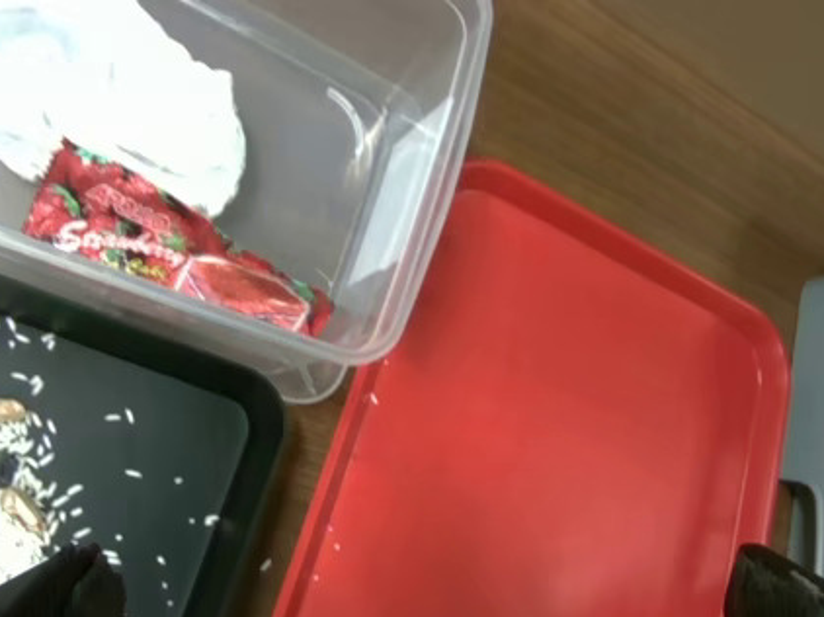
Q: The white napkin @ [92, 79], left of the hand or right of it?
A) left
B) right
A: A) left
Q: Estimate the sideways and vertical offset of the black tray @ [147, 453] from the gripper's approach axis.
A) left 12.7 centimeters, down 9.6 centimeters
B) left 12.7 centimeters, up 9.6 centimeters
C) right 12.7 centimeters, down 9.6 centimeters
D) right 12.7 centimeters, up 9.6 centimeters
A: A) left 12.7 centimeters, down 9.6 centimeters
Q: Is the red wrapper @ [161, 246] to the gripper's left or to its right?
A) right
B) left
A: B) left
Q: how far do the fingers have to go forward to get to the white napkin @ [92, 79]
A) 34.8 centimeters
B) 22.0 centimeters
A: B) 22.0 centimeters
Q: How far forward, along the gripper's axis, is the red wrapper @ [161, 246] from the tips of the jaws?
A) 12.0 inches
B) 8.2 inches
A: B) 8.2 inches
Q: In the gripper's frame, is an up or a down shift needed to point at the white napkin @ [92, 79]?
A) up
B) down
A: A) up
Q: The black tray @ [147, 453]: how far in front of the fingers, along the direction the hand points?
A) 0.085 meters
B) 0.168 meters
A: B) 0.168 meters
